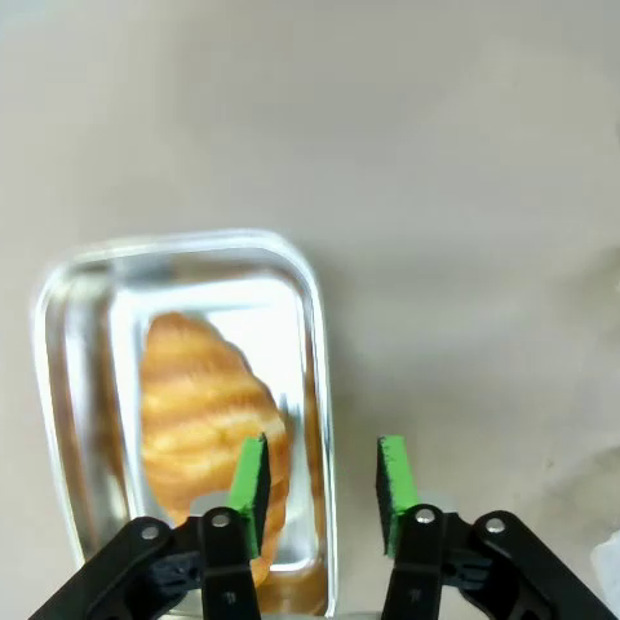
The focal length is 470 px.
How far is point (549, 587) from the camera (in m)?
0.07
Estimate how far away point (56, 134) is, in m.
0.24
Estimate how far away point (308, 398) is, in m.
0.23
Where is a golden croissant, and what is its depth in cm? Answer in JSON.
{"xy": [206, 403], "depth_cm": 20.1}
